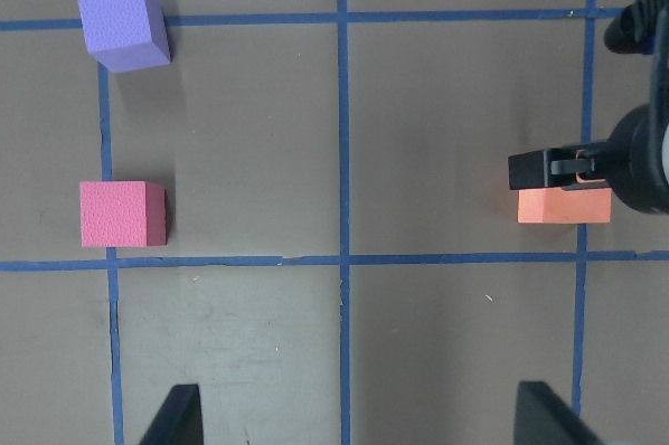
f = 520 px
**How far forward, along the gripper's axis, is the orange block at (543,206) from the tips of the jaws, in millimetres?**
Close to 325 mm.

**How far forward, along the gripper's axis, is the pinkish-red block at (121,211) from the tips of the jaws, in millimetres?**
Close to 319 mm.

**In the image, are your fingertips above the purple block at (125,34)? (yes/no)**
No.

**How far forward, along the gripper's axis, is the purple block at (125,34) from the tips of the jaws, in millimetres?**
Close to 333 mm.

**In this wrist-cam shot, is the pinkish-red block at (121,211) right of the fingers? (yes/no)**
no

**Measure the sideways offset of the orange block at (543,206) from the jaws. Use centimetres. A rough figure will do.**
18 cm to the right or so.

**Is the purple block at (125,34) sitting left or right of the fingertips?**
That's left.

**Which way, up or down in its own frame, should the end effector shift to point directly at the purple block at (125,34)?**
The gripper should go up.

